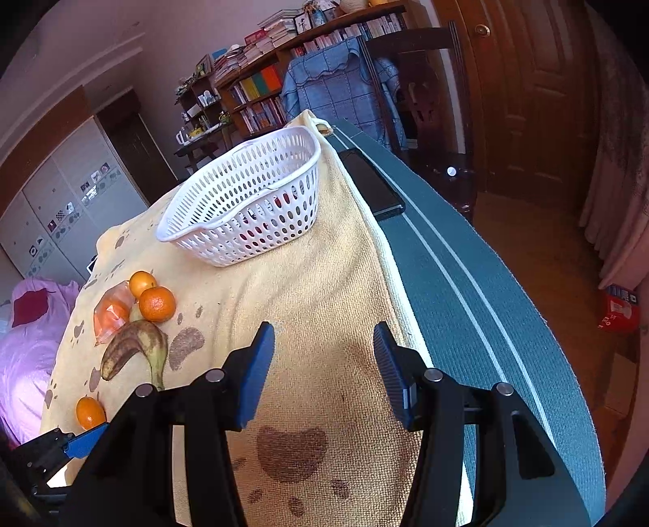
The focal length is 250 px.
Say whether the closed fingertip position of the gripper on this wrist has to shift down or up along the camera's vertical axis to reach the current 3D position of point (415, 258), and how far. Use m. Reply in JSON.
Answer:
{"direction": "up", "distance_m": 0.042}

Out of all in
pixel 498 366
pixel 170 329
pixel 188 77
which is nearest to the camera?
pixel 498 366

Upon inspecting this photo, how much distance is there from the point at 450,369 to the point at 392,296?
5.8 cm

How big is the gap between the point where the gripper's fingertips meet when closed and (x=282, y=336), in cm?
4.6

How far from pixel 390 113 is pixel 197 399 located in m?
1.12

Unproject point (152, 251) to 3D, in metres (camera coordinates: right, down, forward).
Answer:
(-0.274, -0.024, 0.336)

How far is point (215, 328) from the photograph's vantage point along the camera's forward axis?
0.19m

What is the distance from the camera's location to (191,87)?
1779 millimetres

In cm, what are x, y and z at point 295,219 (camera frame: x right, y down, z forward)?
(-2.1, -3.7, 19.8)

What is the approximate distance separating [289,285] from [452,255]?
0.414ft

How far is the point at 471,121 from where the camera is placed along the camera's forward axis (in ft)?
2.29

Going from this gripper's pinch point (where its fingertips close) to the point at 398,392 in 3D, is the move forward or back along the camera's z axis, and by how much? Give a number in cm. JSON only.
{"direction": "back", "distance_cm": 5.5}

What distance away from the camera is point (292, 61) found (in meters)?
0.94

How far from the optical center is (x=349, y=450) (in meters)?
0.10

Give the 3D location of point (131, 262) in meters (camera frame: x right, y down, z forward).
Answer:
(-0.334, -0.005, 0.345)

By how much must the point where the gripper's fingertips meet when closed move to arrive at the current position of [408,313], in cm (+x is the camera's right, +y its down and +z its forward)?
(5.0, -0.8, 1.0)

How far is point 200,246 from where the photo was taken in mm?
188

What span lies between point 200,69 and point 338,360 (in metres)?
2.77

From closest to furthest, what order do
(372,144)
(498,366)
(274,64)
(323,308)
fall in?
(498,366), (323,308), (372,144), (274,64)

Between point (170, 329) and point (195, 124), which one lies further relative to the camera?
point (195, 124)

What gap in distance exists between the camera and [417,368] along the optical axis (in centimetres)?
8.1

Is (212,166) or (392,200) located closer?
(392,200)

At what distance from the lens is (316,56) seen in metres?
0.83

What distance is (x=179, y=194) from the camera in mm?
246

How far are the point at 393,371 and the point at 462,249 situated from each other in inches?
5.02

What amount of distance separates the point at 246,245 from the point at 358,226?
3.76 inches

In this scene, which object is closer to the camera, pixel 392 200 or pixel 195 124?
pixel 392 200
